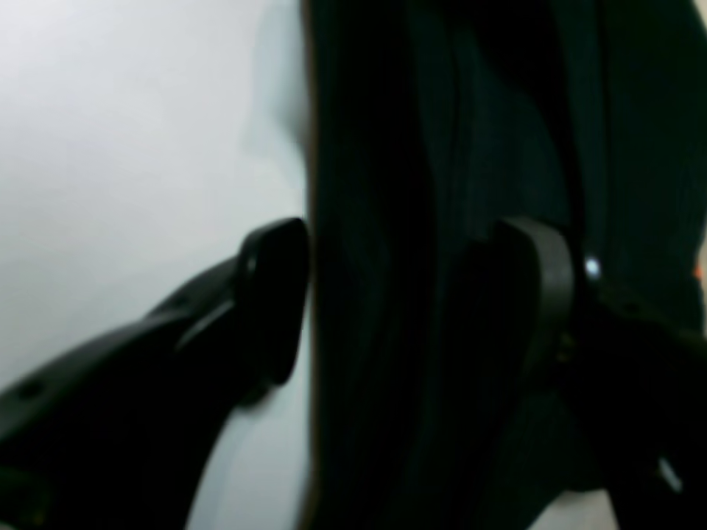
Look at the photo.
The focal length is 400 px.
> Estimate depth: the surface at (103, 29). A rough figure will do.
4 inches.
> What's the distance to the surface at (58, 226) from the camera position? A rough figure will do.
3 inches.
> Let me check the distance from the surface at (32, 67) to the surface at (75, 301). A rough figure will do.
2 inches.
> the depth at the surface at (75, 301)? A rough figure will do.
3 inches.
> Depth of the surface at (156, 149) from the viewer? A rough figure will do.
4 inches.
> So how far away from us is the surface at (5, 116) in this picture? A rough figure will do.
3 inches.
